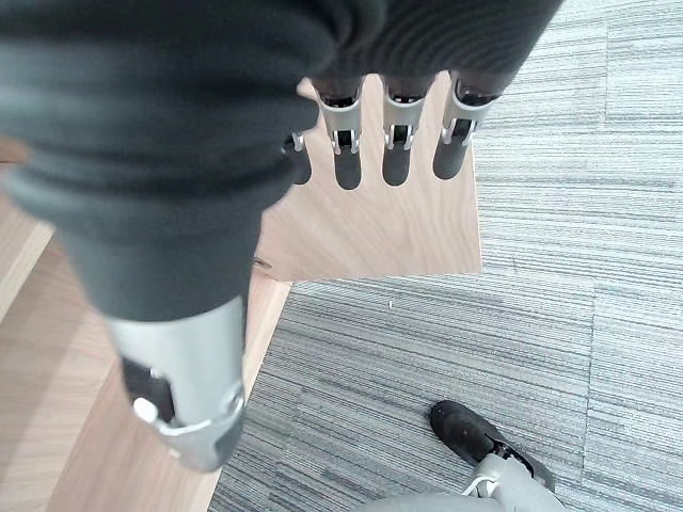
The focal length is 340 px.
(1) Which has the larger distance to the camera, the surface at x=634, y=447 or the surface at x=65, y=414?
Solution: The surface at x=65, y=414, it's more distant.
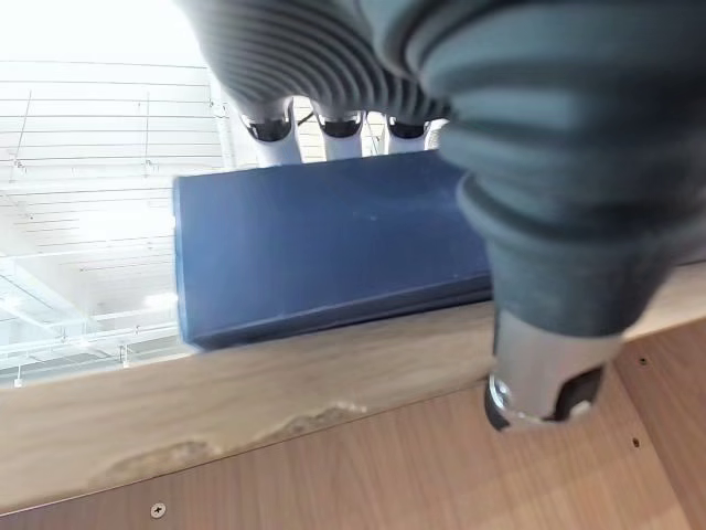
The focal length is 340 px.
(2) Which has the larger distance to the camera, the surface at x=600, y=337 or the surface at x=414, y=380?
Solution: The surface at x=414, y=380, it's more distant.
